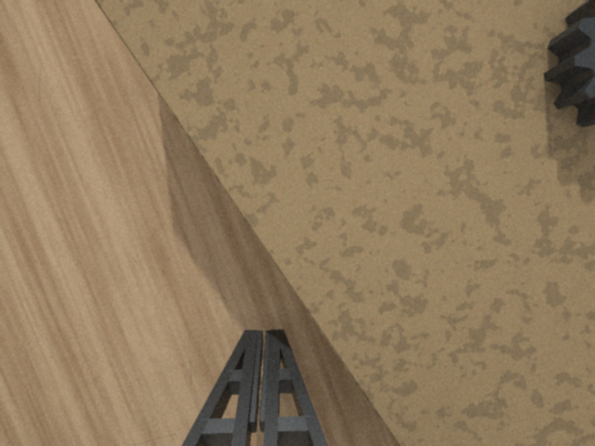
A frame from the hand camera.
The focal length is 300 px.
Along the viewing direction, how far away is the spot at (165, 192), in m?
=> Its depth is about 0.115 m.
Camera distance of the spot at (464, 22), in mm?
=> Depth: 71 mm.
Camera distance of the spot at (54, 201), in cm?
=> 11.9 cm from the camera.
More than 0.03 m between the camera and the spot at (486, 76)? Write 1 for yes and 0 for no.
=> 1
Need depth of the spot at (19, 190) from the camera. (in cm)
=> Approximately 12.0 cm.
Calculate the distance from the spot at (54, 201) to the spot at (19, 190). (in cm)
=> 1.5 cm or so.
